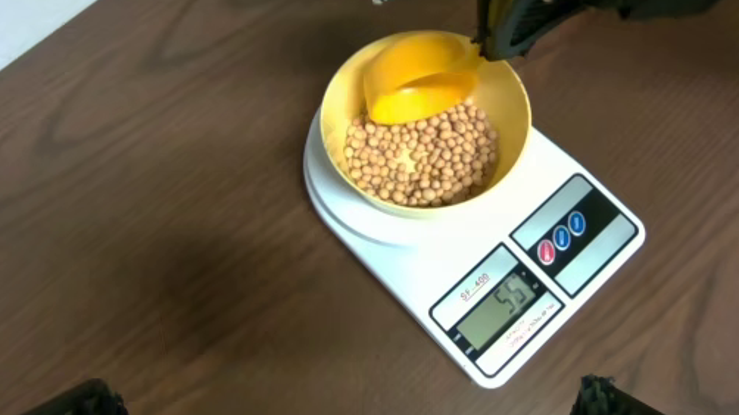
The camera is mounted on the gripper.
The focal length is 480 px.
Prompt: Width across the display at pixel (513, 296), please. (Unit: centimetres) Round it.
Response: 2

Prompt: I'm curious how long the display at pixel (513, 296) is. (Unit: centimetres) Round it.
Response: 5

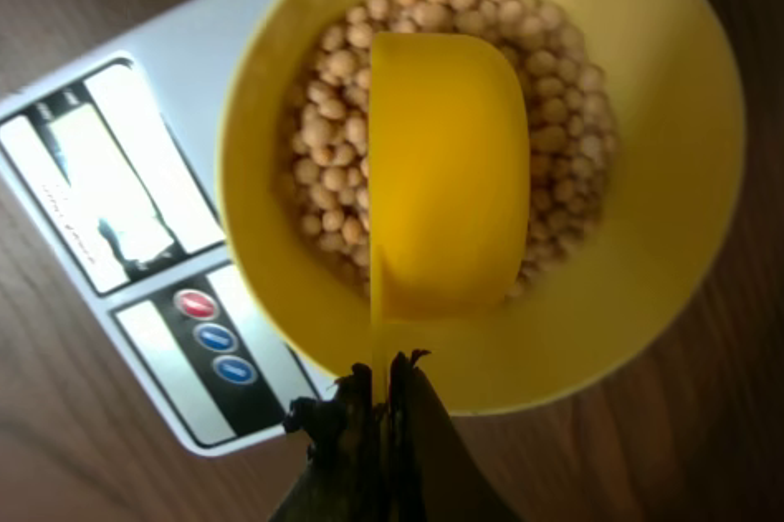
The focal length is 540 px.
Prompt: I'm curious how long the bright yellow plastic scoop at pixel (447, 111) is. (Unit: centimetres) Round it.
Response: 5

